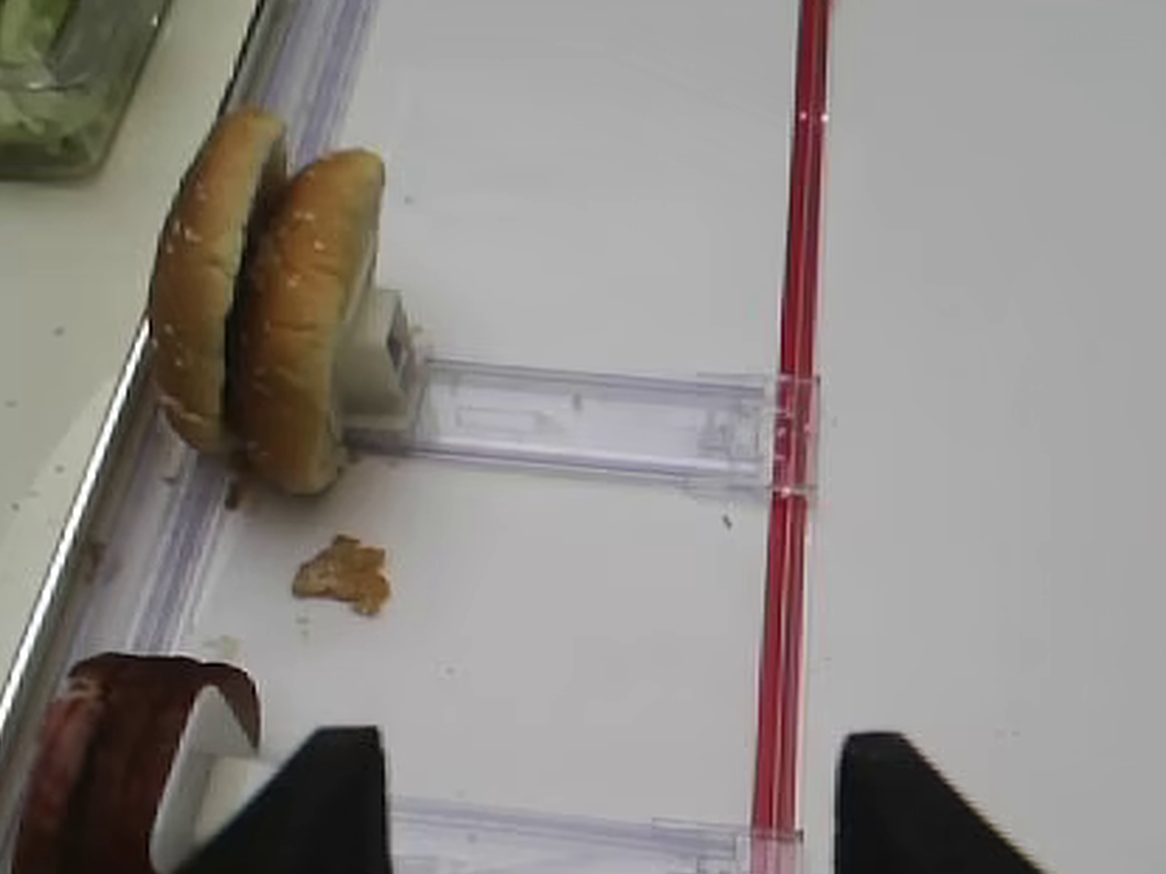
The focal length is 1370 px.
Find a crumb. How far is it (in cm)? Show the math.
Pixel: (346, 571)
Edge pixels: (304, 562), (388, 584)
Size in pixels = √((388 - 304)² + (584 - 562)²) = 87 px
True size ≈ 2.4 cm
Distance from the camera = focal length · true size / size in pixels = 1370 · 2.4 / 87 = 37.8 cm
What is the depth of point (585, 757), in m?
0.342
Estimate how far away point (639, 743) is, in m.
0.344
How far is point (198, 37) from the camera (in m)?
0.483
